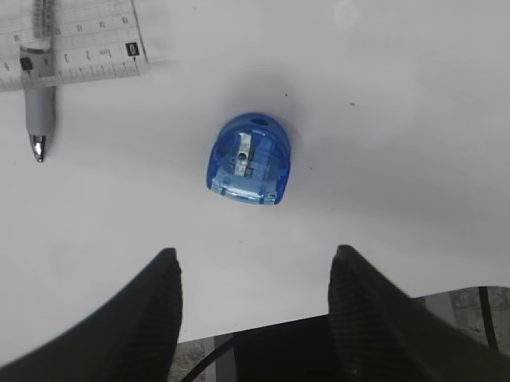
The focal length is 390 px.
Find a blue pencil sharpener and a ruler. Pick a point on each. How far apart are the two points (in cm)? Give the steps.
Blue pencil sharpener: at (249, 170), depth ≈ 17.0 cm
Ruler: at (96, 35), depth ≈ 15.5 cm
Difference in the image plane ≈ 8.0 cm
Depth difference = 17.0 − 15.5 = 1.5 cm
Distance = √(difference in the image plane² + depth difference²) = √(8.0² + 1.5²) = 8.1 cm
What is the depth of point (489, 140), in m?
0.174
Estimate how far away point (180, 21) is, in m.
0.164
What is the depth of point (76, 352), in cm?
6.8
